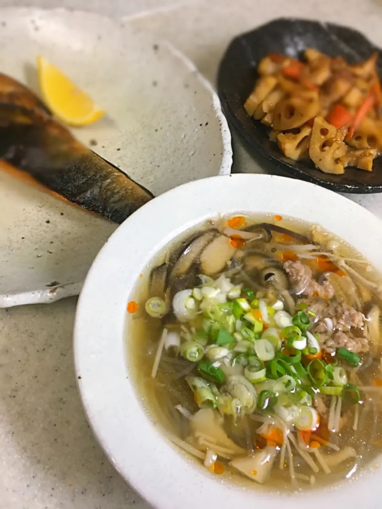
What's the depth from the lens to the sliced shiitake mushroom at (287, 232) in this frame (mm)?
342
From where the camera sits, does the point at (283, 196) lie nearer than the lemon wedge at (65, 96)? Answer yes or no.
Yes
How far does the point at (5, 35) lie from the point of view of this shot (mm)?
409
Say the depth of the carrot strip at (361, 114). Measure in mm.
412
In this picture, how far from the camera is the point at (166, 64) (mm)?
409
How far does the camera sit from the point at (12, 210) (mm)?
370
